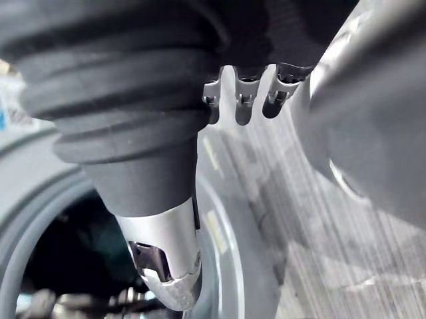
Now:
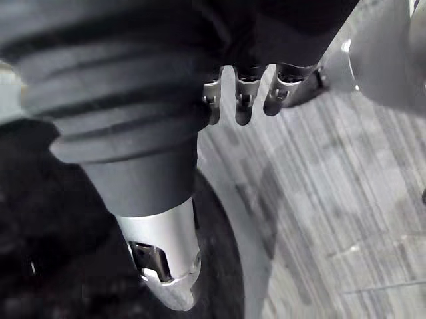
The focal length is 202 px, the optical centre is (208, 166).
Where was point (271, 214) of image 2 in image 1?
[283, 238]
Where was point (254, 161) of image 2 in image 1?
[268, 182]
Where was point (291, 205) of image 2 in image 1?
[303, 229]
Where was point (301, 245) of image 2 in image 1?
[312, 273]
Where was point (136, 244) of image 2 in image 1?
on the gripper
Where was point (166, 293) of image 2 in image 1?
on the gripper
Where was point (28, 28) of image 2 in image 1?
on the gripper
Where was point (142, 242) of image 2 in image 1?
on the gripper
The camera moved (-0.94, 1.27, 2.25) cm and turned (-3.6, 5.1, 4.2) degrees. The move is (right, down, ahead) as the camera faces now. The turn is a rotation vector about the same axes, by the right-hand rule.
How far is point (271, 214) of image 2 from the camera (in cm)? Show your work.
Match in image 1: (283, 238)
Lens distortion: small
Without the rotation = (283, 238) rotated by (3.6, -5.1, -4.2) degrees = (266, 217)
Shift in x = 266 − 271 = -5 px, too small to triangulate
Depth by eye ≈ 59.9 cm
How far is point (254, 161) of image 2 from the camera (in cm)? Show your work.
Match in image 1: (268, 182)
Lens distortion: small
Without the rotation = (268, 182) rotated by (3.6, -5.1, -4.2) degrees = (249, 165)
Shift in x = 249 − 254 = -5 px, too small to triangulate
Depth by eye ≈ 59.3 cm
